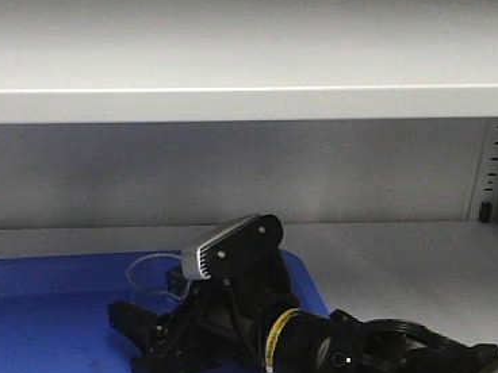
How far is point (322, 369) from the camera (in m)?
0.43
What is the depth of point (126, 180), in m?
0.79
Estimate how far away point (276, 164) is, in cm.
78.3
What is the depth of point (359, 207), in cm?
80.7
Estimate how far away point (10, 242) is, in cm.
75.8
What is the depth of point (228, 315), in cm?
47.5
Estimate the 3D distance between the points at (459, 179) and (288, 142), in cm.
21.9
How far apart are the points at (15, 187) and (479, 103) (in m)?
0.54
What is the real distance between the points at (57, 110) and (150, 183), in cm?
43.0
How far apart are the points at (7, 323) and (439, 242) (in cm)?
49.1
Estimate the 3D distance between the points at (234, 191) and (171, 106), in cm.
43.8
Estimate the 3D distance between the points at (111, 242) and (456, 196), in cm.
42.3
